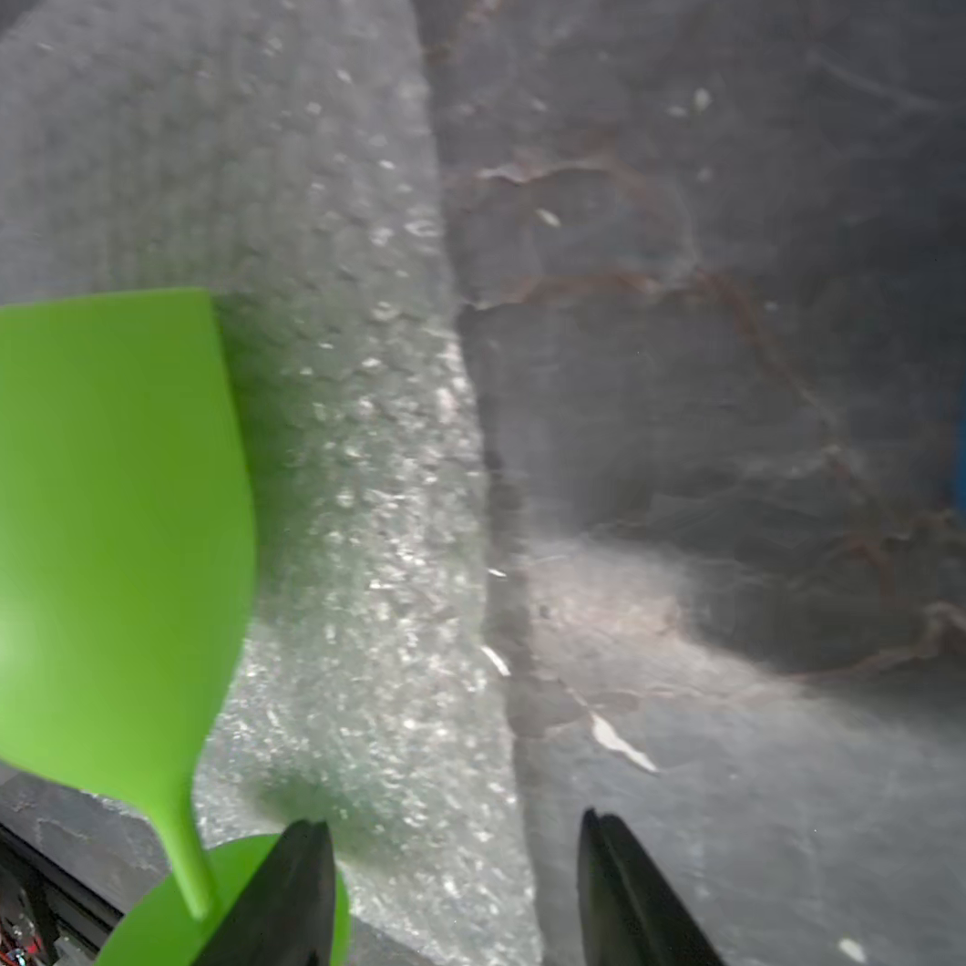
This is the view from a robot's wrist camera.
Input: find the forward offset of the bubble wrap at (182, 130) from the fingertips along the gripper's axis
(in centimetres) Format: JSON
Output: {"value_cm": 10.5}
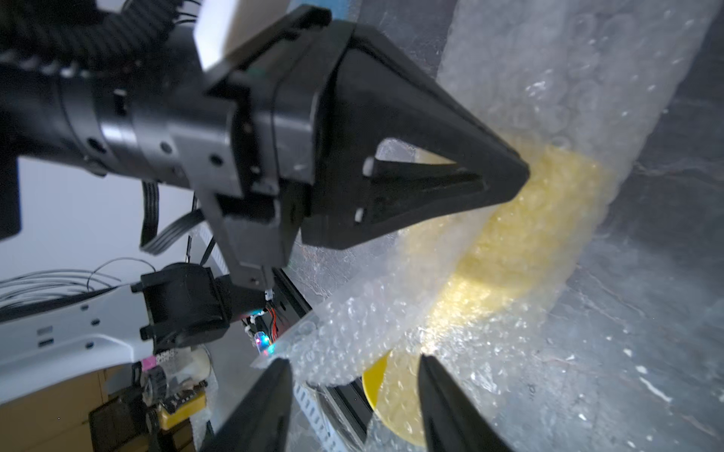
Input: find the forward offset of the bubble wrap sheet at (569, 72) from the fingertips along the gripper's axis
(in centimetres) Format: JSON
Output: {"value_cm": 4.0}
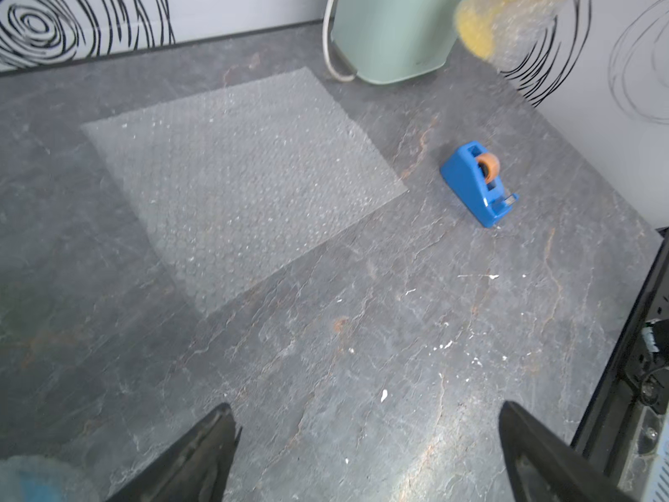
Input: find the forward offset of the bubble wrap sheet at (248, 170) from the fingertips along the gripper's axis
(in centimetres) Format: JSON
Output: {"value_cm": 29.4}
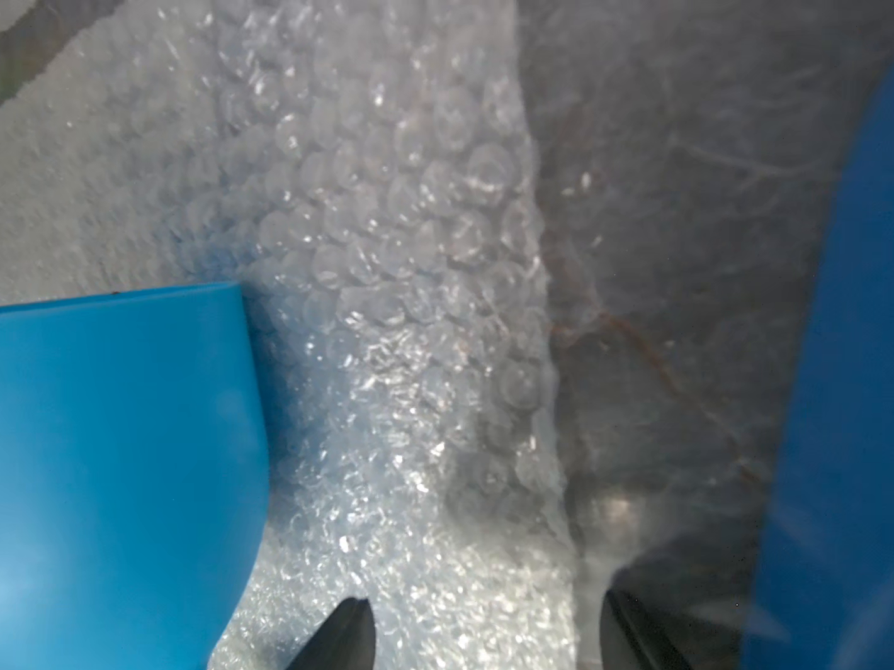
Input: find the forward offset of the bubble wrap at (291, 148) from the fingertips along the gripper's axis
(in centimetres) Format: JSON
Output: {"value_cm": 5.4}
